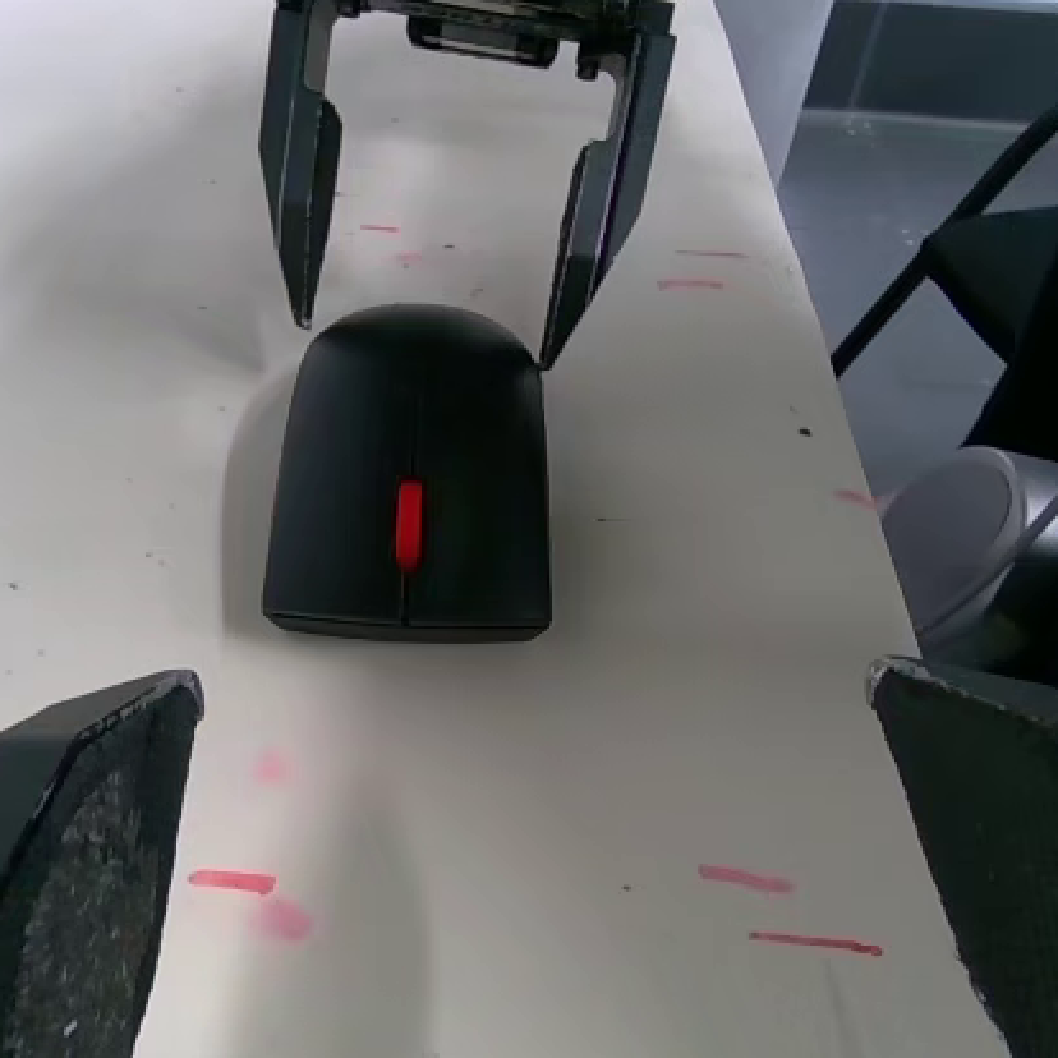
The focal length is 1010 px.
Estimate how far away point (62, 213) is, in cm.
32.6
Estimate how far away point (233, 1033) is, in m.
0.162
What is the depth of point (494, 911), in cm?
17.7
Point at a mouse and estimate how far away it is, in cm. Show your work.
Pixel: (410, 509)
Edge pixels: (279, 474), (545, 474)
Size in the image = 545 - 279 = 266 px
True size ~ 5.9 cm
Distance from the camera = focal length * true size / size in the image = 1010 * 5.9 / 266 = 22.4 cm
